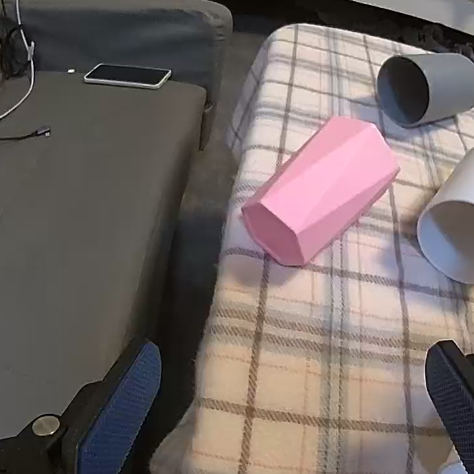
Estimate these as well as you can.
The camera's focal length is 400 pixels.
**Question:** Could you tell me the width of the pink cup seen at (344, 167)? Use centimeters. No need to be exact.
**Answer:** 6 centimeters

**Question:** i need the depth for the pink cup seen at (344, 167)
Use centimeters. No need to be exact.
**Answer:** Around 24 centimeters.

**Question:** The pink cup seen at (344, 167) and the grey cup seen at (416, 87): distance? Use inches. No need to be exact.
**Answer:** My estimate is 7 inches.

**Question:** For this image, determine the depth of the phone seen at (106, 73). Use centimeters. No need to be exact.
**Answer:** Roughly 67 centimeters.

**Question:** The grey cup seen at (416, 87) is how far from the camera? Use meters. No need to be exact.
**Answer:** Roughly 0.37 meters.

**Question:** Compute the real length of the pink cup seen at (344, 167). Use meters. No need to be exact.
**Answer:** I'd guess 0.11 meters.

